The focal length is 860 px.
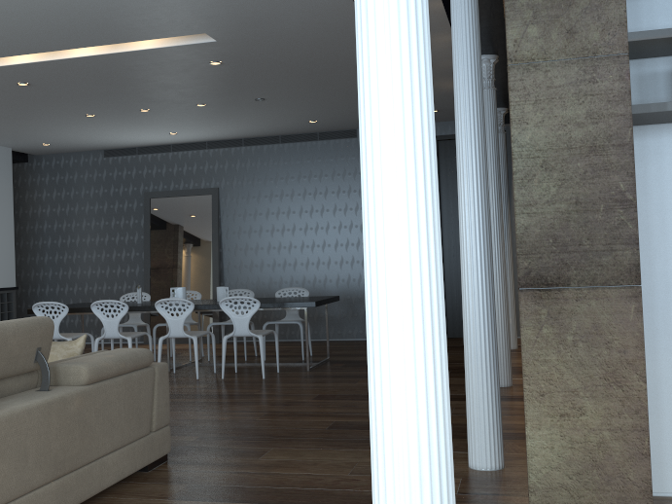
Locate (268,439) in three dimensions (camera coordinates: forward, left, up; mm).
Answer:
(5684, 443, -1230)

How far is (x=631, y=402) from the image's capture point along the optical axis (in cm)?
381

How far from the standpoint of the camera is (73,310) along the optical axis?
955 cm

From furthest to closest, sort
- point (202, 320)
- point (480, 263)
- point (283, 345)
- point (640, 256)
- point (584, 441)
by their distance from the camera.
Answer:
point (202, 320) > point (283, 345) > point (480, 263) > point (640, 256) > point (584, 441)

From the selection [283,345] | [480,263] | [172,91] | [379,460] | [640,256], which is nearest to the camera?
[379,460]

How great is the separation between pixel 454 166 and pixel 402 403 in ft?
34.3

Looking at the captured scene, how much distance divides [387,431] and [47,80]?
718cm

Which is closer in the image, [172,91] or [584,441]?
[584,441]

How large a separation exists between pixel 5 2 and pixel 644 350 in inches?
179

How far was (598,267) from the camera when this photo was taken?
3.84 metres

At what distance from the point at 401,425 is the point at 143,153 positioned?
11.7 meters

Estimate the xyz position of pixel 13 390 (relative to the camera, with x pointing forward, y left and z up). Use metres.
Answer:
(4.02, 1.53, -0.66)

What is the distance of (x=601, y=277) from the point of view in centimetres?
384

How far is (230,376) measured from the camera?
8.88 m

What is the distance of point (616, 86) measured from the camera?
150 inches

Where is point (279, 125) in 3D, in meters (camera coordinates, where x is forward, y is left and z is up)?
(11.58, 0.76, 1.71)

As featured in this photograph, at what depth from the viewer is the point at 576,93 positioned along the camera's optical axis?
3854 mm

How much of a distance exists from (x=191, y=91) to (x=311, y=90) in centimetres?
131

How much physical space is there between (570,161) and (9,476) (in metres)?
2.75

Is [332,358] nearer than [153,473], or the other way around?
[153,473]

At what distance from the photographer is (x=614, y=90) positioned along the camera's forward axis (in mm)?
3824

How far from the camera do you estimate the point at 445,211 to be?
1212 centimetres

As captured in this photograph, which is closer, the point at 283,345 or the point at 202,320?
the point at 283,345
